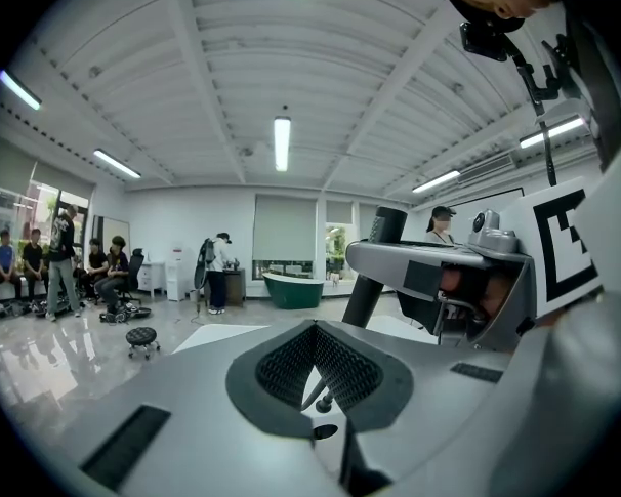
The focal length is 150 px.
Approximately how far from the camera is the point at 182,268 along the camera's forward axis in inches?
116.64

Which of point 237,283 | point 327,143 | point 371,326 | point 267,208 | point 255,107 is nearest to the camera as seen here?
point 371,326

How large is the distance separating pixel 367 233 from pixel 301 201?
2.03 m

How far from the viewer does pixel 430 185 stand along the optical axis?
2778 millimetres

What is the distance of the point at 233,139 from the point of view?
207.2 centimetres

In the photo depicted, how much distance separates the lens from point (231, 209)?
3.50m

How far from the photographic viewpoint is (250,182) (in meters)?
3.35

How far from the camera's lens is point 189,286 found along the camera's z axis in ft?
10.41

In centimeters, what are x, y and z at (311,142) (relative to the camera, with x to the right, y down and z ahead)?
(0.2, -176.7, 227.3)

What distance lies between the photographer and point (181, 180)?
299.8 centimetres

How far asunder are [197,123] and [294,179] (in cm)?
237.1

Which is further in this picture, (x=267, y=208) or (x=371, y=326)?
(x=267, y=208)

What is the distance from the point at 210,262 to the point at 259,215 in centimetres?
177.2

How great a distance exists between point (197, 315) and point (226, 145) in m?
2.84

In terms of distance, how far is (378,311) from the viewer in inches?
114.12

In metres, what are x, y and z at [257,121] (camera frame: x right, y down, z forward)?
(-0.755, -1.787, 1.741)

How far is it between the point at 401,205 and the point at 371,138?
121.86 inches

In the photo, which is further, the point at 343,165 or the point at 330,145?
the point at 343,165

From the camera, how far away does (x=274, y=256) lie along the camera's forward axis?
376.1 cm

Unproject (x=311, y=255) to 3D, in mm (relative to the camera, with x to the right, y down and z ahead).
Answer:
(14, 185, 3960)

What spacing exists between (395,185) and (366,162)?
1.26 meters

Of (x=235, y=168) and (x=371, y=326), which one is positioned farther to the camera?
(x=235, y=168)

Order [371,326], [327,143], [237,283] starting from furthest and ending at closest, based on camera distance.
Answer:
[237,283], [327,143], [371,326]
